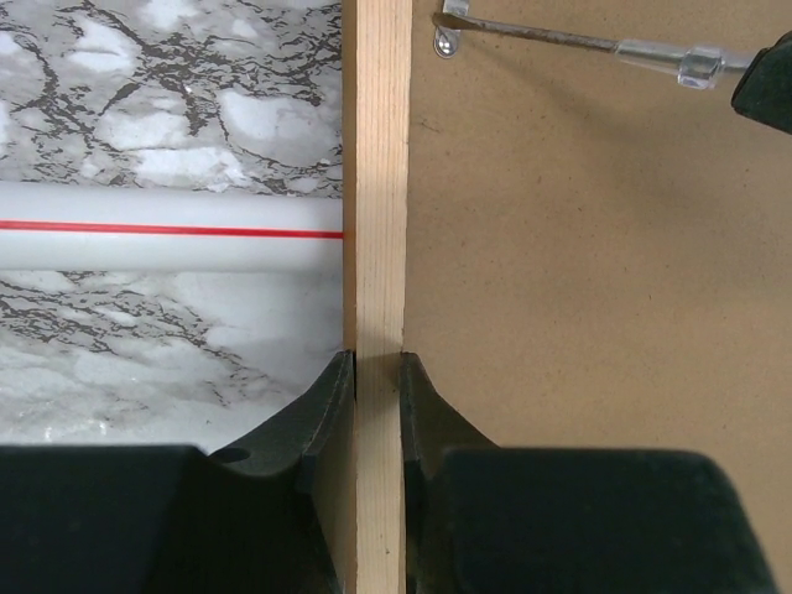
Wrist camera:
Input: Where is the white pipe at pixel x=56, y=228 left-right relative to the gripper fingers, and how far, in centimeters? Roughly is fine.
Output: left by 9 centimeters
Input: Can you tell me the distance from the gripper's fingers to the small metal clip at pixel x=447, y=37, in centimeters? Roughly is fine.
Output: ~10 centimeters
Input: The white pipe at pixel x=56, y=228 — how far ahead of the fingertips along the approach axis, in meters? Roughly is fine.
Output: ~0.02 meters
